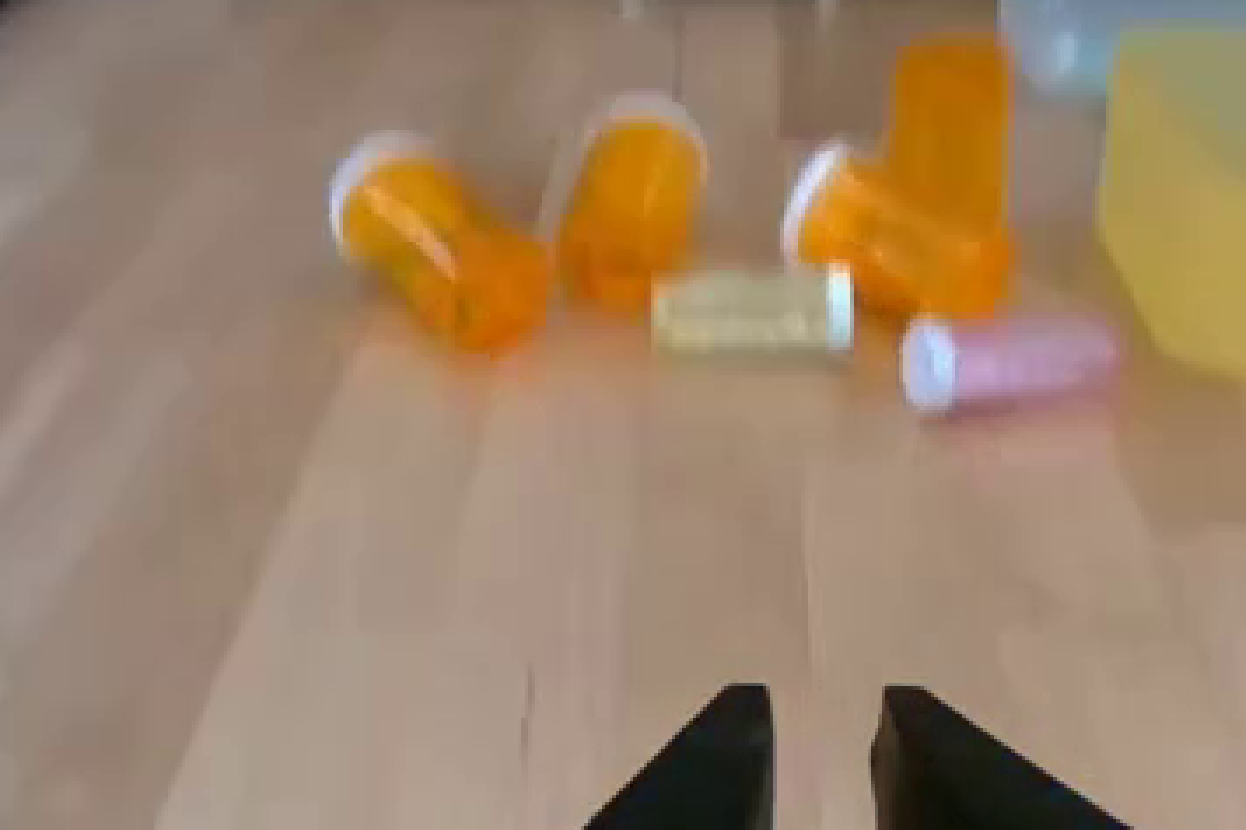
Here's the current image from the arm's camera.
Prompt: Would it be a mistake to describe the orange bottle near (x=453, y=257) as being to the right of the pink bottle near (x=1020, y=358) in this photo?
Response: yes

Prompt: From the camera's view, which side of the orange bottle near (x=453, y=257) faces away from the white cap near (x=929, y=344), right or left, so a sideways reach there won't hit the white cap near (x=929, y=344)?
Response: left

